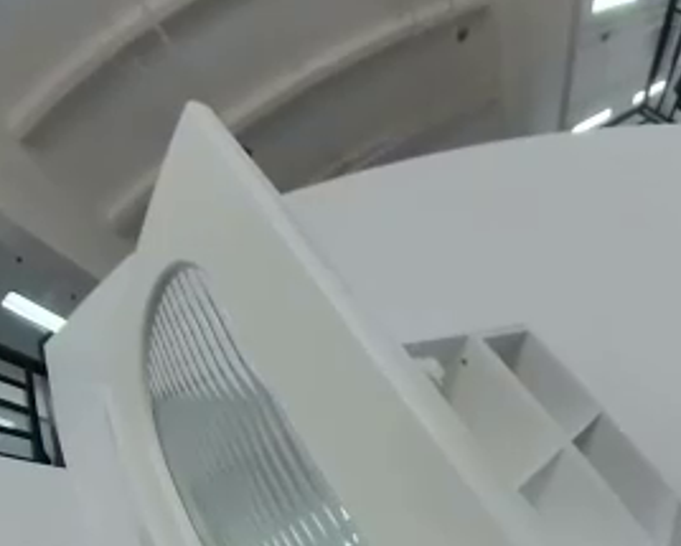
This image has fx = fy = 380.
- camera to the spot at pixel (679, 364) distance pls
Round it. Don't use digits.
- Ninety centimetres
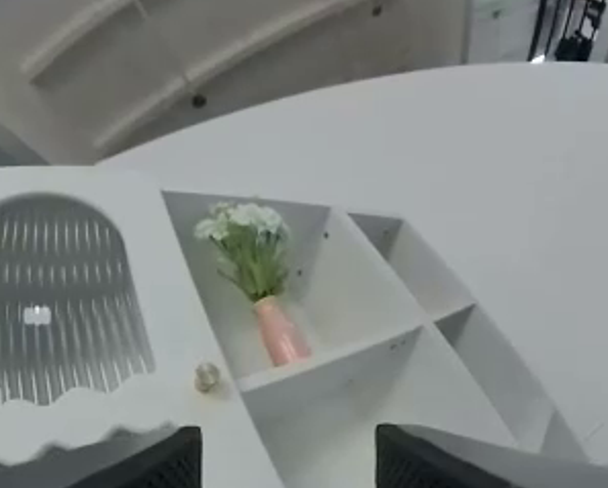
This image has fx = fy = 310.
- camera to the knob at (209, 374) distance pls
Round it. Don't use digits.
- Twenty-three centimetres
